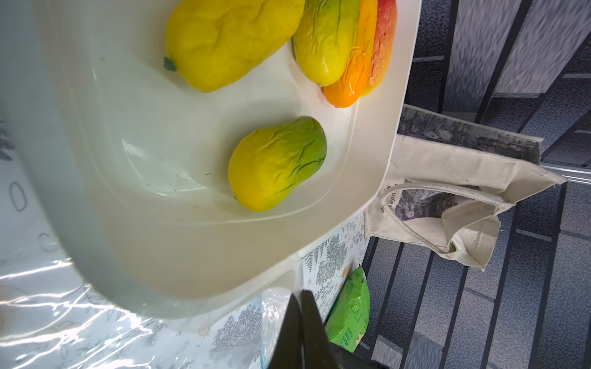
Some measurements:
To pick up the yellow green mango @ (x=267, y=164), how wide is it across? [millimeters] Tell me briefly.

The estimated width of the yellow green mango @ (x=267, y=164) is 53 millimeters.

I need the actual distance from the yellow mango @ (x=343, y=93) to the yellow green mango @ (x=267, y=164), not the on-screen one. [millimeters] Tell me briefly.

From the yellow mango @ (x=343, y=93) to the yellow green mango @ (x=267, y=164) it is 142 millimeters.

